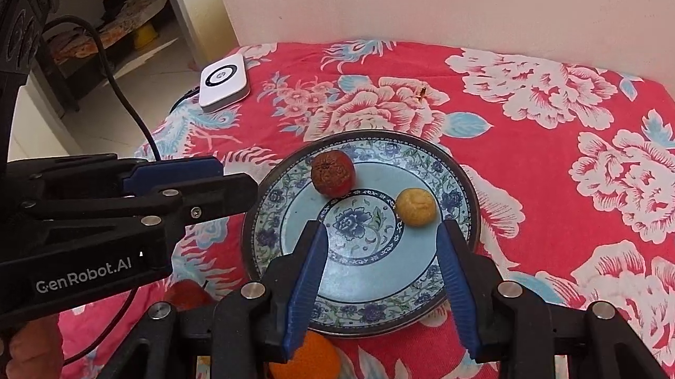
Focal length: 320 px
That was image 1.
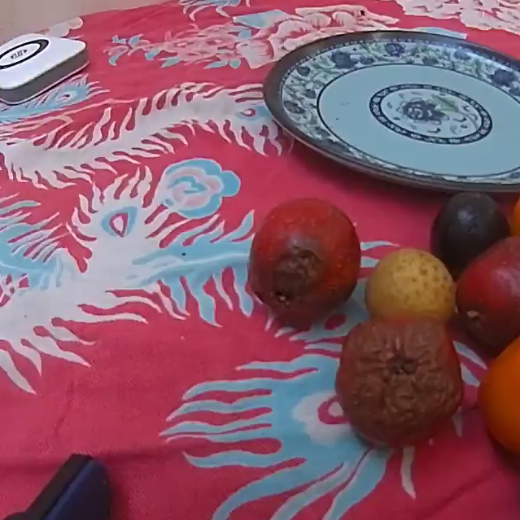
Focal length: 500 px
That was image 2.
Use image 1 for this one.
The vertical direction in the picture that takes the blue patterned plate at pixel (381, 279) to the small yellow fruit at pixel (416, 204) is up.
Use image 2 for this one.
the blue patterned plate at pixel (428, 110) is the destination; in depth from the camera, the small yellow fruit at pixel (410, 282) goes farther
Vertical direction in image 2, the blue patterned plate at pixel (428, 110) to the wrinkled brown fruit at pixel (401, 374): down.
